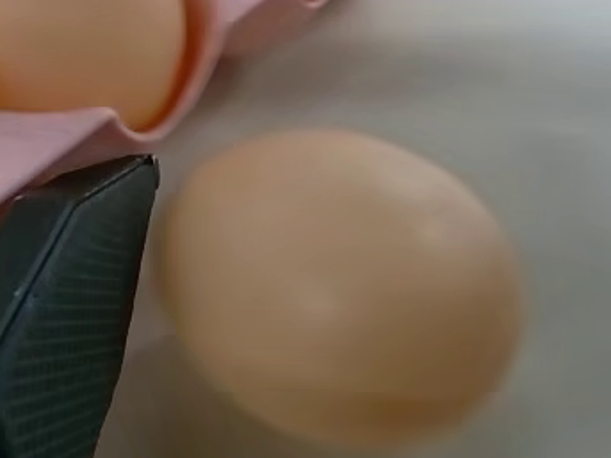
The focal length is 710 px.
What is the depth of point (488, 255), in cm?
9.2
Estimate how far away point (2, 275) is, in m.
0.06
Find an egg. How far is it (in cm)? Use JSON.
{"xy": [341, 287], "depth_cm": 7.9}
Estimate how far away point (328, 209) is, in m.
0.09
